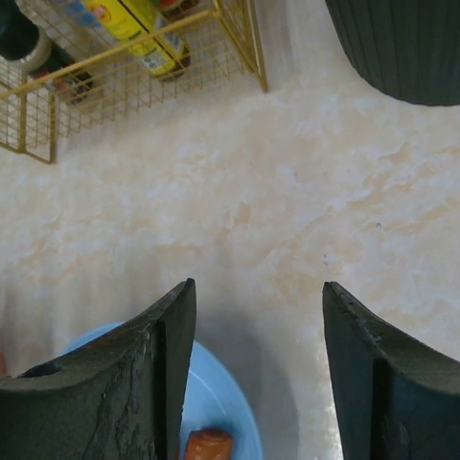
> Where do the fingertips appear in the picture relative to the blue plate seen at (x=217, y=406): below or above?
In the picture, the fingertips are above the blue plate seen at (x=217, y=406).
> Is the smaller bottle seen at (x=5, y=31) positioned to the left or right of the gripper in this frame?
Left.
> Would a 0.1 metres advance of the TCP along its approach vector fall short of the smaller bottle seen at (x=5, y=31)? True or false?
true
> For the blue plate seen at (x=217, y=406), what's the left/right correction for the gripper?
My estimate is 3.5 centimetres to the left.
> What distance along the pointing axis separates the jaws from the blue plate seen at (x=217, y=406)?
1.9 centimetres ahead.
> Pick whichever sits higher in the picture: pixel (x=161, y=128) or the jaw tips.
Pixel (x=161, y=128) is higher in the picture.
